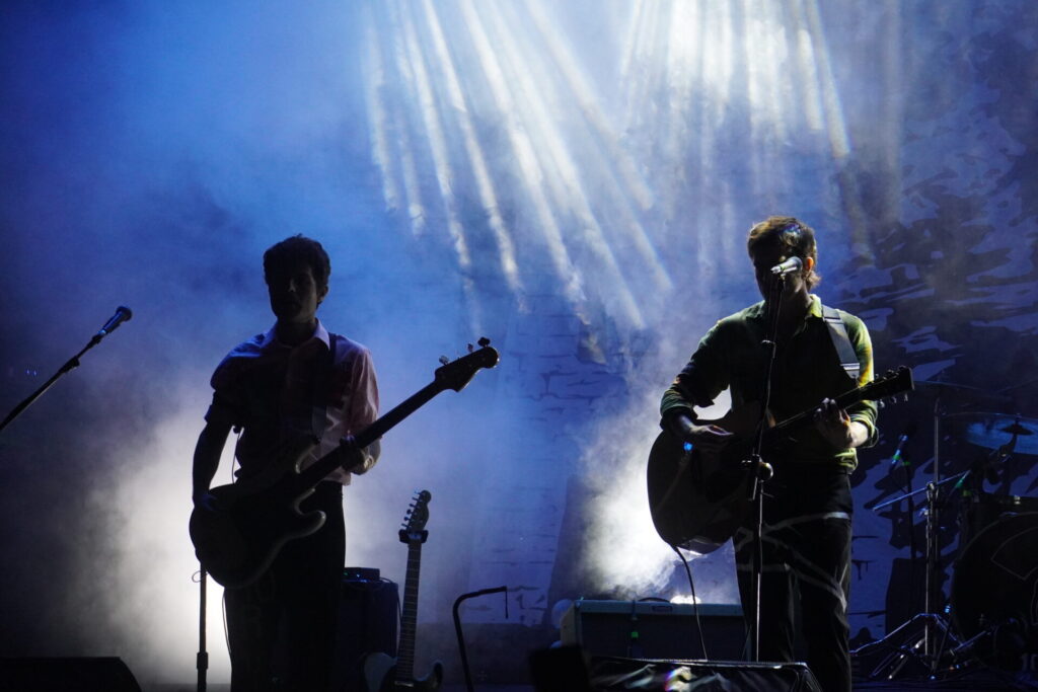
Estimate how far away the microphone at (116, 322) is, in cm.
2060.0
